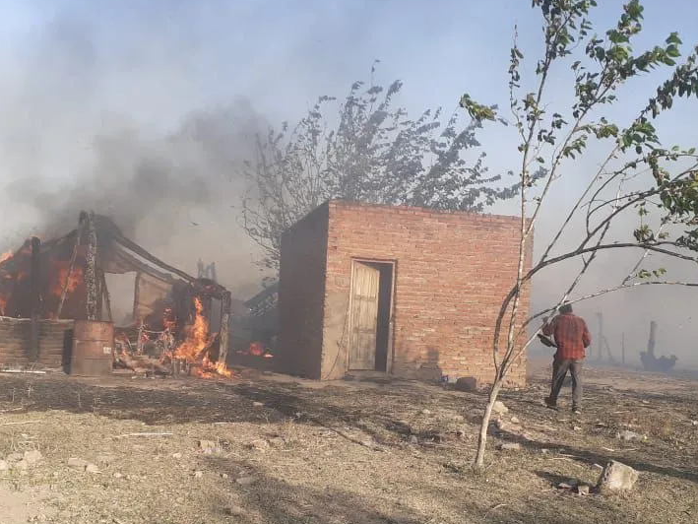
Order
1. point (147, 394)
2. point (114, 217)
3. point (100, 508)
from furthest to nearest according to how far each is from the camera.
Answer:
point (114, 217) > point (147, 394) > point (100, 508)

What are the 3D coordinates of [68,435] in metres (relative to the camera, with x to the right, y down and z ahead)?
(-2.97, 1.84, 6.62)

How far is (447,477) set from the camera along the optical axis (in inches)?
231

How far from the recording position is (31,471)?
204 inches

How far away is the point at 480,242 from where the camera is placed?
13436 mm

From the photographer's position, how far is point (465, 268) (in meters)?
13.3

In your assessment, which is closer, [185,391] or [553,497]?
[553,497]

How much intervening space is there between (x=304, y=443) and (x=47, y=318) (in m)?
7.78

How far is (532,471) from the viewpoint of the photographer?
6.22 metres

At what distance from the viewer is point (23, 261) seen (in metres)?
13.6

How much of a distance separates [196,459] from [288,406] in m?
3.38

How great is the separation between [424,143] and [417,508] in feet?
63.9

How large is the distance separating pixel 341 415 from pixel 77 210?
1409 centimetres

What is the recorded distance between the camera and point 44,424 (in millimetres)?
7131

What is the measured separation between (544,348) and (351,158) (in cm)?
1476

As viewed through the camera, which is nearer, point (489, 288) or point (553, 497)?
point (553, 497)

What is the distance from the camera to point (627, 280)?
539 cm

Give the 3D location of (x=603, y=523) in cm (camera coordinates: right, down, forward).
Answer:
(198, 203, 483)

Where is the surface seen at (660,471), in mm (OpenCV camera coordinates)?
(3215, 2164, 6460)

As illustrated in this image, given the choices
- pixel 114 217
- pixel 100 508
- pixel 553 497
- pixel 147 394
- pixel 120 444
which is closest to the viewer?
pixel 100 508

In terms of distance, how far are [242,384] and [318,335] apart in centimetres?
206

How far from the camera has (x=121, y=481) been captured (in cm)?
514

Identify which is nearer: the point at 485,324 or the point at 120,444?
the point at 120,444
